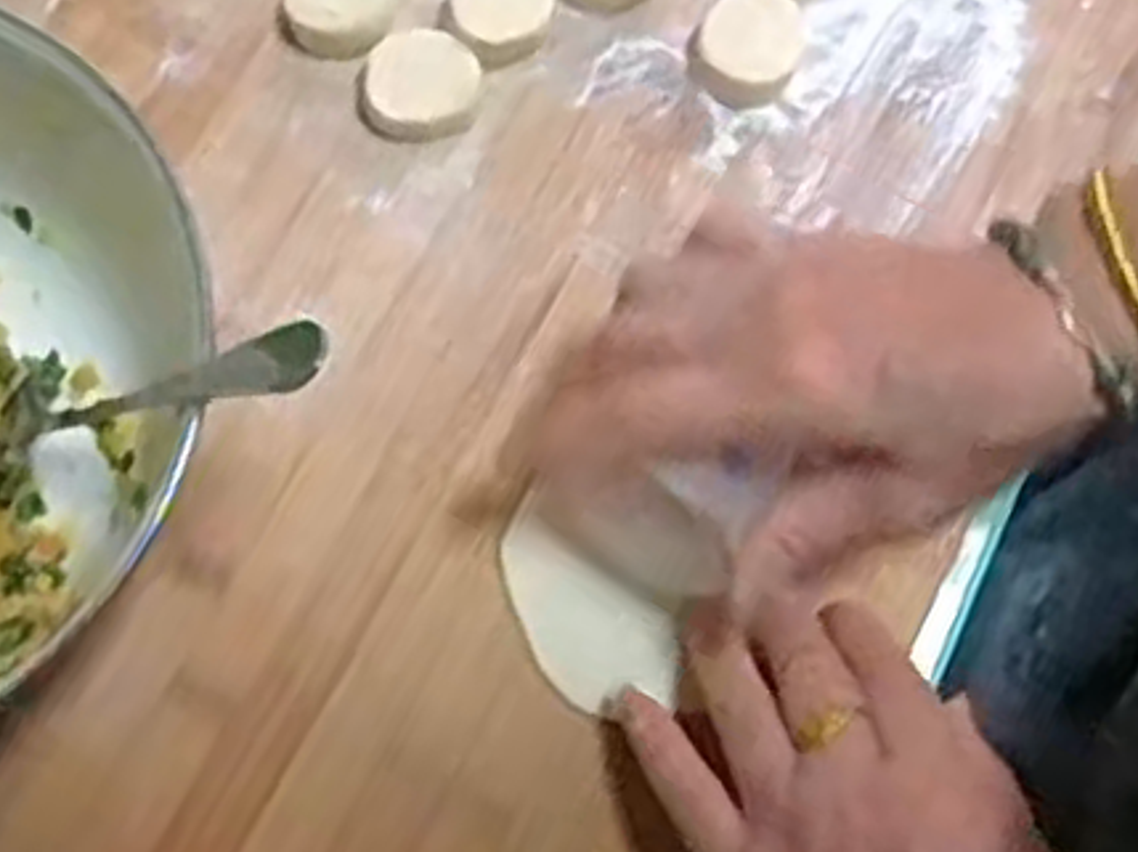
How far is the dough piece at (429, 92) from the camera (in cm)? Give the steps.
Opposite edges: (358, 85), (483, 85)
Real size ≈ 3.9 cm
Apparent size = 483 - 358 = 125 px
Focal length ≈ 1550 px
Distance from the camera = focal length × real size / apparent size = 1550 × 3.9 / 125 = 48.4 cm
